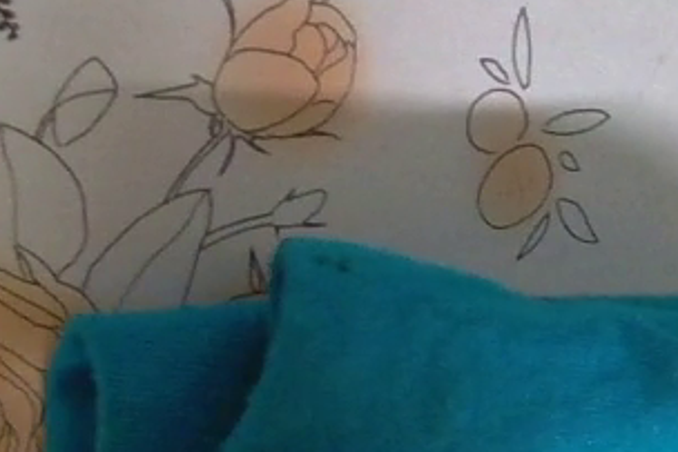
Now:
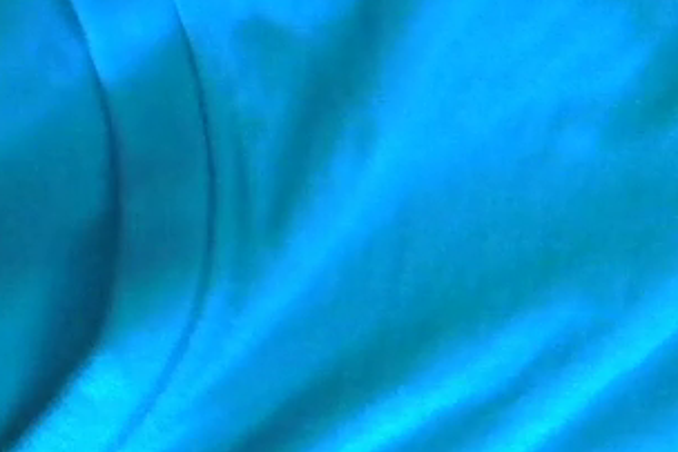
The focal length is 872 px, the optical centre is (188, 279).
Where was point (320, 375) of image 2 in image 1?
out of view
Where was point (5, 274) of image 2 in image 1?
out of view
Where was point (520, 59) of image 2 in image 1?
out of view
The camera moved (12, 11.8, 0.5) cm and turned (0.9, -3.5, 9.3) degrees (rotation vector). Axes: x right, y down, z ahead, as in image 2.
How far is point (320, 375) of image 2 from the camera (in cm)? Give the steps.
Same point in image 1: out of view, so can't triangulate
Depth by eye ~ 16.4 cm
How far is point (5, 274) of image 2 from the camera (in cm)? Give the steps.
Same point in image 1: out of view, so can't triangulate
Depth by eye ~ 14.2 cm
